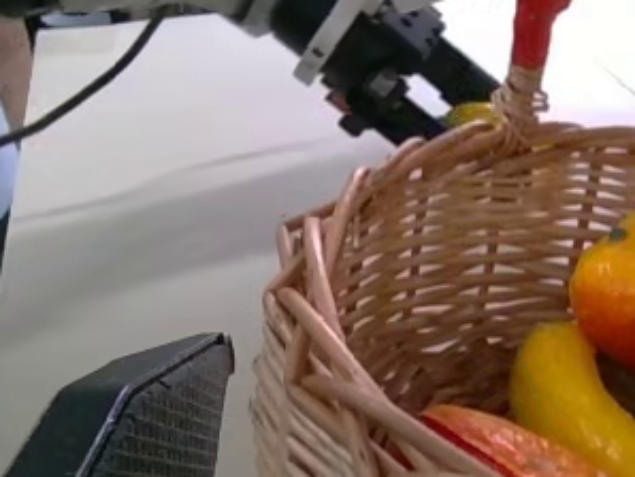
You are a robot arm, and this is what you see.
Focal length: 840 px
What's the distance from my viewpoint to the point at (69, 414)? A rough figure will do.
around 0.07 meters
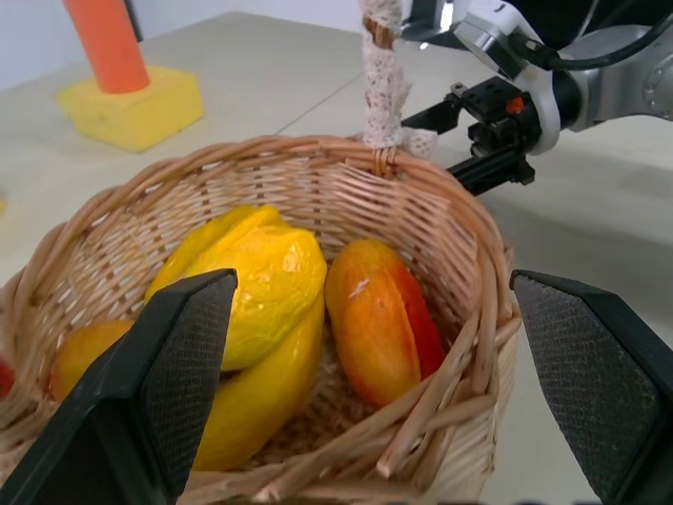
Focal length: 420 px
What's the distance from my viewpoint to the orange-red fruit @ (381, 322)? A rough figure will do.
around 0.19 meters
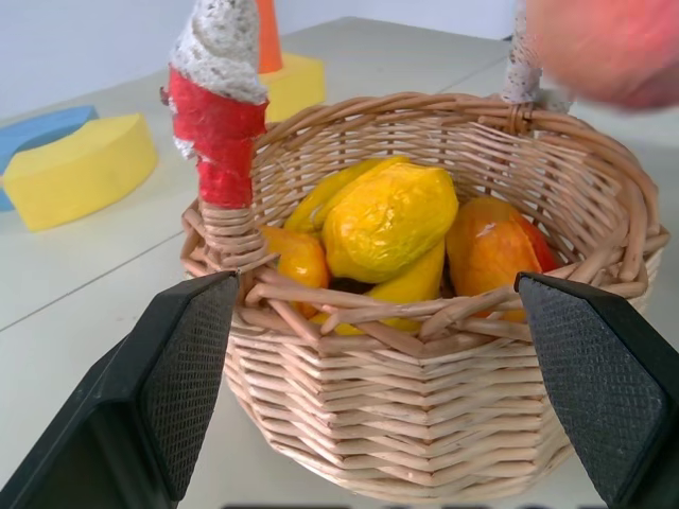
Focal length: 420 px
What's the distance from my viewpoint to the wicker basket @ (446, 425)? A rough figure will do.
around 0.13 meters
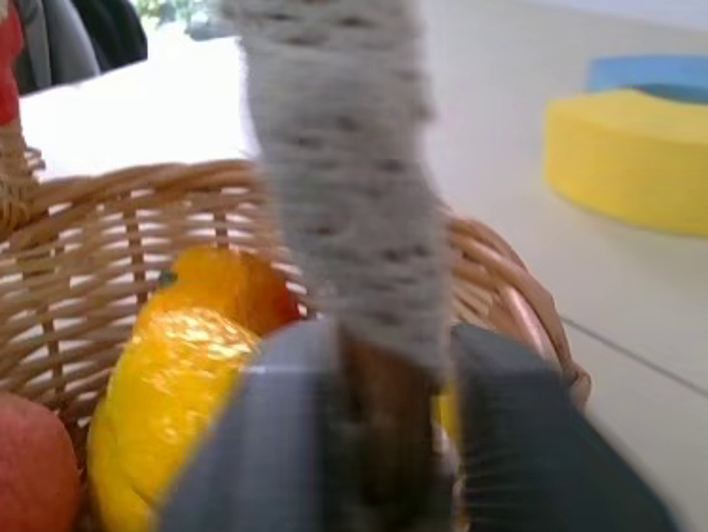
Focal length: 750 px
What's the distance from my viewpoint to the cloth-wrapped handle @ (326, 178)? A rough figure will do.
around 0.07 meters
